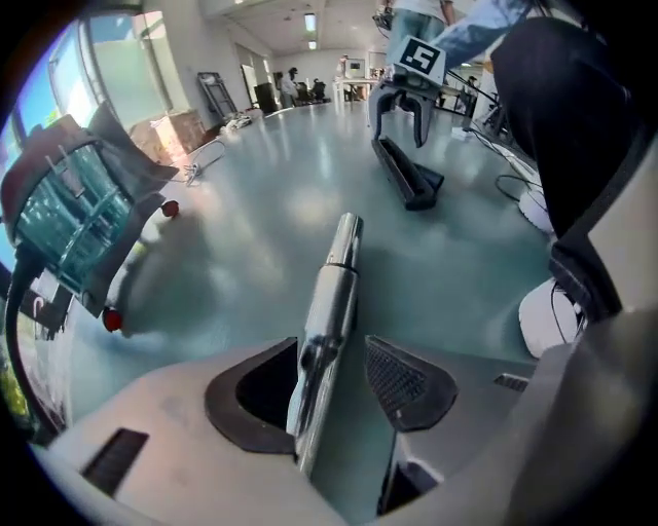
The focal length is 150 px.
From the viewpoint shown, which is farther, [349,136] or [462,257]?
[349,136]

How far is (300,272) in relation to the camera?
0.17 metres

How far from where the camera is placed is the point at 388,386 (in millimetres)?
73

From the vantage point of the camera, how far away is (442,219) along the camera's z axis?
0.664 ft

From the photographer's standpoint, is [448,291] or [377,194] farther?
[377,194]

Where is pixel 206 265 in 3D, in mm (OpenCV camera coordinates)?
(-185, 6, 190)

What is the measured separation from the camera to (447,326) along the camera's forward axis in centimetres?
12.7

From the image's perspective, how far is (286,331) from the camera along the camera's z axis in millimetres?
142

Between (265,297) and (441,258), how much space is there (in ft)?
0.69

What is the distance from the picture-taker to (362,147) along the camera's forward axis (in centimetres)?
37.1

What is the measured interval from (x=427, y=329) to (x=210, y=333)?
228mm

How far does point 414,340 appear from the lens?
0.13m

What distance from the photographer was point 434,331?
12.7 cm

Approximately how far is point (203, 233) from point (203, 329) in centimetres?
17.8

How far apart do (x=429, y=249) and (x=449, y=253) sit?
2.9cm

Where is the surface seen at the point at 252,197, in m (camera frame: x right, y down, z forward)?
(-0.157, -0.125, 0.271)

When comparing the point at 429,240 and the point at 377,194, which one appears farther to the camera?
the point at 377,194

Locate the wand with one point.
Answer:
(332, 292)
